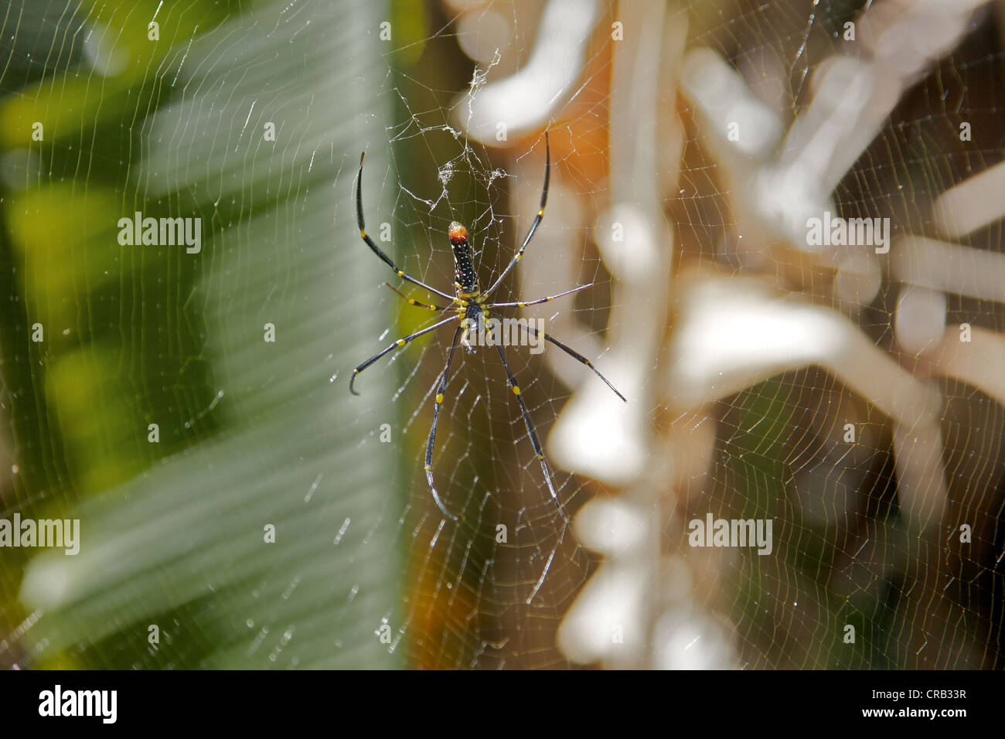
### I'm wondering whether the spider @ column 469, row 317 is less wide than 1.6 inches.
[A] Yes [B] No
B

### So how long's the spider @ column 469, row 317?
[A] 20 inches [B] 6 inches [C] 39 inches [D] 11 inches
B

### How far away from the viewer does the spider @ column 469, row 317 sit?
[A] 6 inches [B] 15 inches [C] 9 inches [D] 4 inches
C

